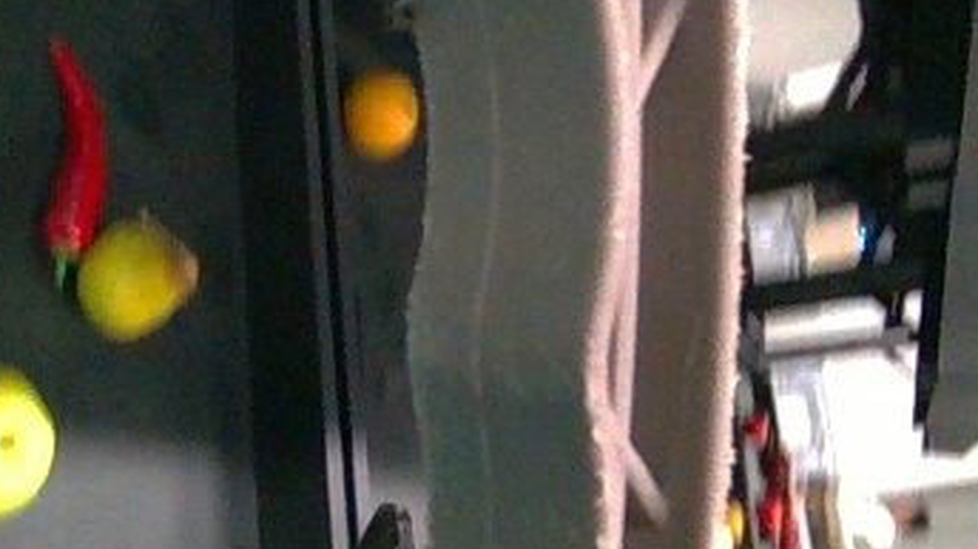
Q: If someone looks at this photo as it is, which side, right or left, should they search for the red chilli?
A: Left
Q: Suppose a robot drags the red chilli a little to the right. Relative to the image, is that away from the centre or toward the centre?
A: Toward the centre
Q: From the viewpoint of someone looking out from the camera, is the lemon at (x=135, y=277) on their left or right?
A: Left
